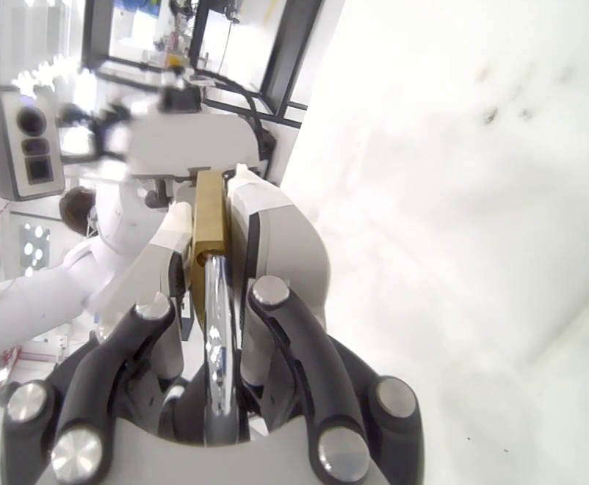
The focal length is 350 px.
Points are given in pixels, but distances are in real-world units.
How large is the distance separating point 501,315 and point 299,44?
1.327 m

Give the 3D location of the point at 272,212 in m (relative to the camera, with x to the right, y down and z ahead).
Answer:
(-0.007, -0.009, 0.100)

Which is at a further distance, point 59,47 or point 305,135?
point 59,47

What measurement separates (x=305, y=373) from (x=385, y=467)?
0.067 feet

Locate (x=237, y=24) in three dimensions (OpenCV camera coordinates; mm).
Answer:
(-672, -2678, 4072)

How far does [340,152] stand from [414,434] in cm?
37.9

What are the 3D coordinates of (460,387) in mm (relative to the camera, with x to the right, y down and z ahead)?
(103, 91, 251)

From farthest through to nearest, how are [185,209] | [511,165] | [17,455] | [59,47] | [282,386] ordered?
[59,47] > [511,165] > [185,209] > [282,386] > [17,455]

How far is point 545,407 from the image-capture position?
204 mm

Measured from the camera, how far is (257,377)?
93mm

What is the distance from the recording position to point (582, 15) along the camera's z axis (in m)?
0.201

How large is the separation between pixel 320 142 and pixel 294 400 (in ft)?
1.429

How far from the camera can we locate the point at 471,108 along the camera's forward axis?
26.5cm

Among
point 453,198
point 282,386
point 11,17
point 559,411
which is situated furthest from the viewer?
point 11,17

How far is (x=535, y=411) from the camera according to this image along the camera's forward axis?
0.683 feet

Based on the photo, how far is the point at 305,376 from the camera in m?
0.073

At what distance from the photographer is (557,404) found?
199 mm

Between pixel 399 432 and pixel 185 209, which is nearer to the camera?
pixel 399 432

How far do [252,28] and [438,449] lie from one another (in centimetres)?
450.7

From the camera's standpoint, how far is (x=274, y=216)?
99mm

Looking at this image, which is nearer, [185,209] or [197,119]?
[185,209]

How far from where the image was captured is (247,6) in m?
3.978
